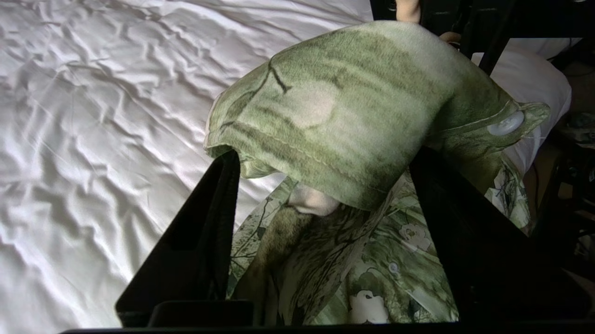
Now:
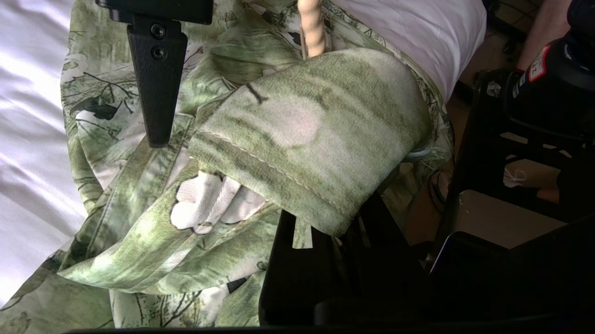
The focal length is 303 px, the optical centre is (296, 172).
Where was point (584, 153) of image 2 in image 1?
out of view
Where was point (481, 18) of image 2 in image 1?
[565, 95]
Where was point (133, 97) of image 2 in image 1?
hidden
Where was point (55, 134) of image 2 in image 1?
[253, 201]
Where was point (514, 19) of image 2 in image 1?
out of view
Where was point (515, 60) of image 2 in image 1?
out of view
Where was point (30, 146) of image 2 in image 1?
[241, 209]
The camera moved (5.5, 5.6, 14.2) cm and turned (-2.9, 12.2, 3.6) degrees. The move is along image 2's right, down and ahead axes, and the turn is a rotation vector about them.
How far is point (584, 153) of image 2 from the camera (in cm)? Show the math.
In image 1: out of view, so can't triangulate
Depth ≈ 34.0 cm
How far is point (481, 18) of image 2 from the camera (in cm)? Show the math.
In image 1: (565, 95)
Lens distortion: small
Without the rotation = (565, 95) rotated by (2.9, -12.2, -3.6) degrees = (465, 78)
Disparity in y = 78 - 18 = 60 px
Pixels from centre = 78 - 172 = -94 px
Depth = (focal length × move down - pixels from centre × move ahead) / disparity = (303 × 5.6 - (-94) × 14.2) / 60 = (1696.8 - (-1334.8)) / 60 = 3031.6 / 60 = 50.5 cm
